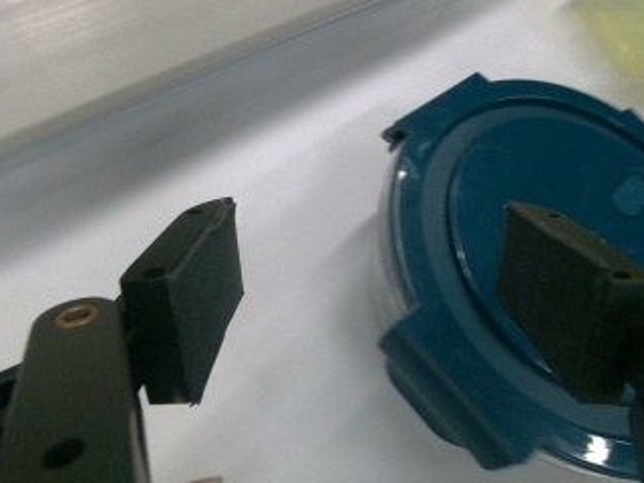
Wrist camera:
**Give the depth of the spot at pixel [284, 19] relative to the camera. Answer in millimeters. Return JSON.**
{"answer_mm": 246}

**Which is farther from the spot the photo was taken from, the spot at pixel [622, 168] or the spot at pixel [570, 284]? Return JSON.**
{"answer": "spot at pixel [622, 168]"}

**Looking at this photo, is the spot at pixel [349, 385] or the spot at pixel [127, 113] farther from where the picture was taken? Return JSON.**
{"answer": "spot at pixel [127, 113]"}

**What's the range from the camera to the spot at pixel [190, 264], in millimeters? Return JSON.**
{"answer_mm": 80}

**Say how far the spot at pixel [622, 168] is from the spot at pixel [616, 266]. Answer in millimeters. Return JSON.**
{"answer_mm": 118}

**Report the depth value at the spot at pixel [616, 266]. Answer in millimeters. Return JSON.**
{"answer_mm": 72}

